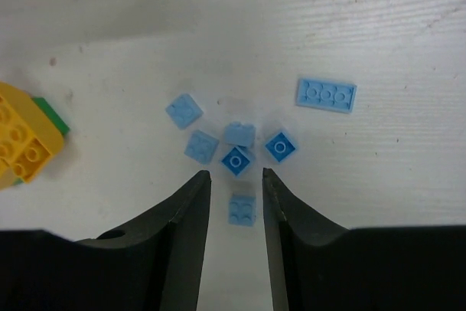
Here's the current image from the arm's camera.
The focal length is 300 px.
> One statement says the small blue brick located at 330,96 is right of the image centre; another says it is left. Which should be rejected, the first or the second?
The second
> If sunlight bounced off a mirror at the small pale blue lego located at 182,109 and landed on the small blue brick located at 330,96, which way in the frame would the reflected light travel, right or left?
Right
